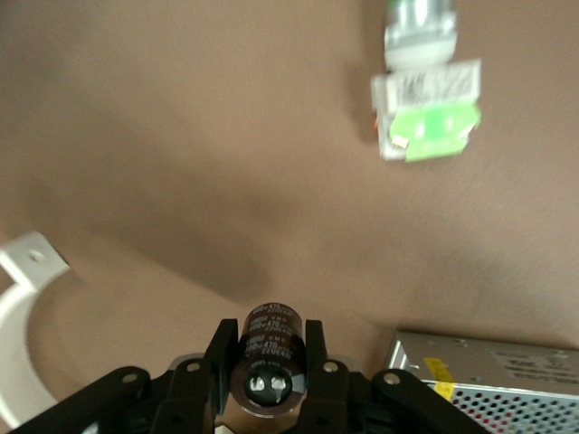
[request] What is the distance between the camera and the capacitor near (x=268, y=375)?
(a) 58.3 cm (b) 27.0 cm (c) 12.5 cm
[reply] c
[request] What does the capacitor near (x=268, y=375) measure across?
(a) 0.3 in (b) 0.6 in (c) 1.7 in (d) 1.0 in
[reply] d
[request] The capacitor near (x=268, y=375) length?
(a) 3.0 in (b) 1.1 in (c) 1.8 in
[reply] c
